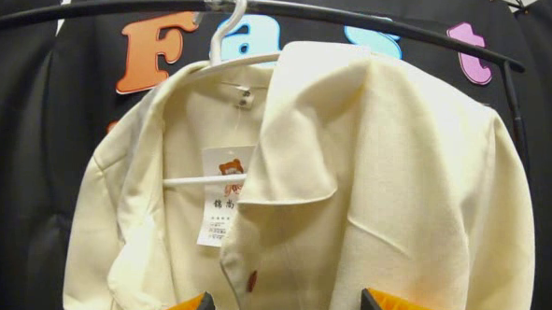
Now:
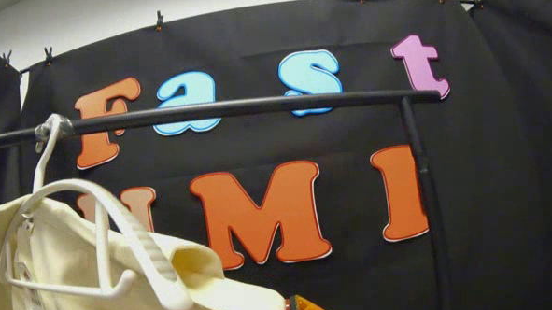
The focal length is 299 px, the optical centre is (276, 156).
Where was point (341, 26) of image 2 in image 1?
[404, 1]
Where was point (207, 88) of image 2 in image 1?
[272, 31]
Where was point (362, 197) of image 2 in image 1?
hidden
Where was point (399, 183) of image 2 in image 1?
hidden
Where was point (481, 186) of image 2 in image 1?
hidden
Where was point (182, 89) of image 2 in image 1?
[245, 28]
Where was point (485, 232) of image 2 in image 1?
hidden
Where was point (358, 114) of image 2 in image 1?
hidden
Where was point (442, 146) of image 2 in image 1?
hidden
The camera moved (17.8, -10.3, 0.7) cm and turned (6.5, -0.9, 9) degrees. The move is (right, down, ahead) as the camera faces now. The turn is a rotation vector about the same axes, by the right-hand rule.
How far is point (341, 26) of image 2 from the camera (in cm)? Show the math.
Same point in image 1: (404, 1)
Lens distortion: too large to triangulate
Depth ≈ 107.7 cm
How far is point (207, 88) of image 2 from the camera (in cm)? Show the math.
Same point in image 1: (272, 31)
Lens distortion: too large to triangulate
Depth ≈ 101.0 cm
